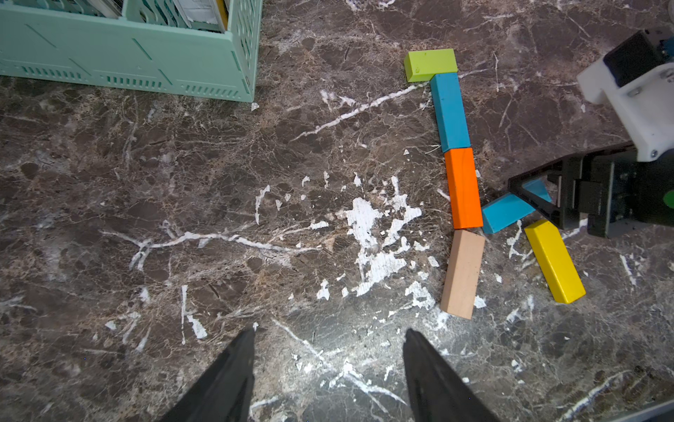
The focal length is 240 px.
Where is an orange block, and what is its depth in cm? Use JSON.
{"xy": [462, 179], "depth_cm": 27.8}
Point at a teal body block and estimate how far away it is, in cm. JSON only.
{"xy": [450, 116], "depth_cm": 28.5}
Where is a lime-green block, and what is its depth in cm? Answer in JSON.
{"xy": [427, 63], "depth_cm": 28.9}
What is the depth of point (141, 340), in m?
0.239
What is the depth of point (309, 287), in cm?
26.1
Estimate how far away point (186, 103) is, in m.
0.270
